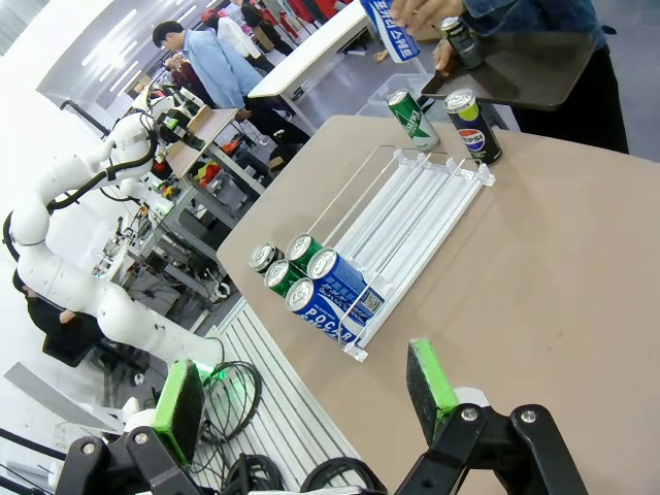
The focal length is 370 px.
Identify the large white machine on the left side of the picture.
A robot arm.
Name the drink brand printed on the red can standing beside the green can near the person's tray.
The can is black, not red; it's Pepsi.
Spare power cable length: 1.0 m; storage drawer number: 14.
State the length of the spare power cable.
The spare power cable is 1.0 m long.
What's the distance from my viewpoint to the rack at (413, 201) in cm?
68.5 centimetres.
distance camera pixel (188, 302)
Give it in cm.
320.8 centimetres.
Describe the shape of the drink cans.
Cylindrical.
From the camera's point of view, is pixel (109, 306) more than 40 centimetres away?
Yep.
